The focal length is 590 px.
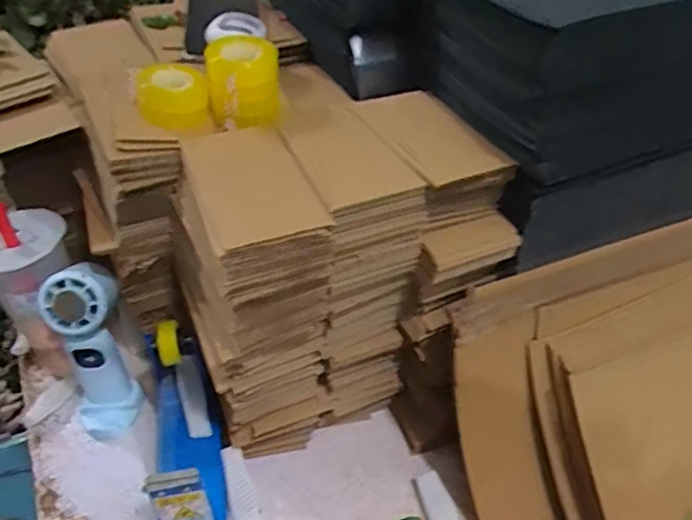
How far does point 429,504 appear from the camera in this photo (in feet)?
1.87

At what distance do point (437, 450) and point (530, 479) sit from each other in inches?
4.08

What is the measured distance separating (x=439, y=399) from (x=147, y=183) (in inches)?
13.24

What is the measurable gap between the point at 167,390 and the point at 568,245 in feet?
1.39

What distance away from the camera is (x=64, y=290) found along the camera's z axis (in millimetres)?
546

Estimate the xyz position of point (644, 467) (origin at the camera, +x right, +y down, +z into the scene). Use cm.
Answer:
(25.9, 18.1, 51.5)

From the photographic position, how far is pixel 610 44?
0.42m

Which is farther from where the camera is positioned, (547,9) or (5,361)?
(5,361)

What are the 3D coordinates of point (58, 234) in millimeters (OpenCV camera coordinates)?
(-289, -25, 594)

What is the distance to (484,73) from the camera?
468 mm

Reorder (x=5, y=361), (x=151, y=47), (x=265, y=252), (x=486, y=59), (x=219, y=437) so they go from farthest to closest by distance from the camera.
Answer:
(x=5, y=361) → (x=151, y=47) → (x=219, y=437) → (x=486, y=59) → (x=265, y=252)

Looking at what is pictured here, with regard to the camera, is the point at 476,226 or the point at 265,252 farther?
the point at 476,226

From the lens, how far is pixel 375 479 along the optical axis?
1.949 ft

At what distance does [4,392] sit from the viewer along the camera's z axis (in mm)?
1640

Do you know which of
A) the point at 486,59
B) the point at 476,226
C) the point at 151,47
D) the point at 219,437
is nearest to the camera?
the point at 486,59

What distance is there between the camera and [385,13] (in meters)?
0.59

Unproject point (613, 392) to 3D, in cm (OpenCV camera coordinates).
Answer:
(22.6, 11.2, 50.1)

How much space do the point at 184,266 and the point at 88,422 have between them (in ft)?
0.69

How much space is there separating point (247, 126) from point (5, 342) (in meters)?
1.80

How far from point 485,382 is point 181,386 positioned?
308 millimetres

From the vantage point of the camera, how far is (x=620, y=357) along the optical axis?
0.51 meters

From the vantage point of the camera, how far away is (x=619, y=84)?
0.45m

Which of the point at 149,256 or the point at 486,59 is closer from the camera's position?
the point at 486,59
